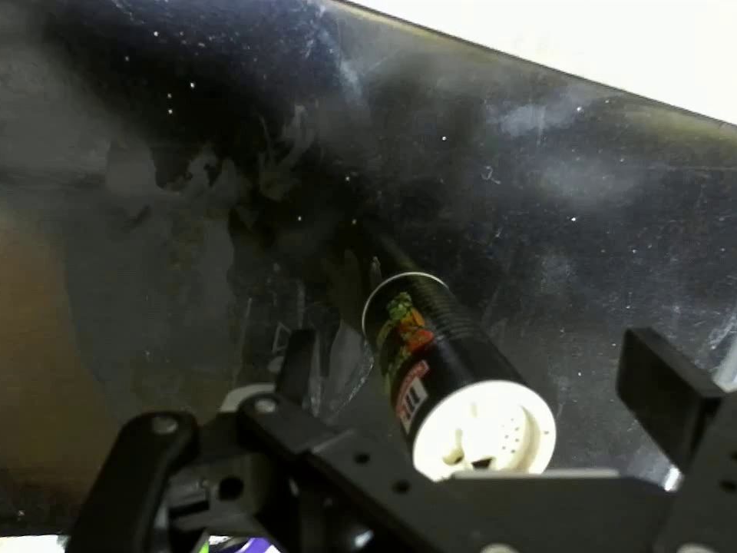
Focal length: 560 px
- the black table near <103, 307> observed depth: 200 millimetres
- the black table near <103, 307> to the surface at <470, 236> straight line: 139 millimetres
- camera depth of the black container near <447, 349>: 166 millimetres
- further back: the surface at <318, 467> or the surface at <470, 236>: the surface at <470, 236>
- deeper object, the surface at <546, 498> vs the surface at <646, 54>: the surface at <646, 54>
- the surface at <679, 190> depth value: 234 millimetres
- range the surface at <546, 498> to the black container near <447, 349>: 76 millimetres
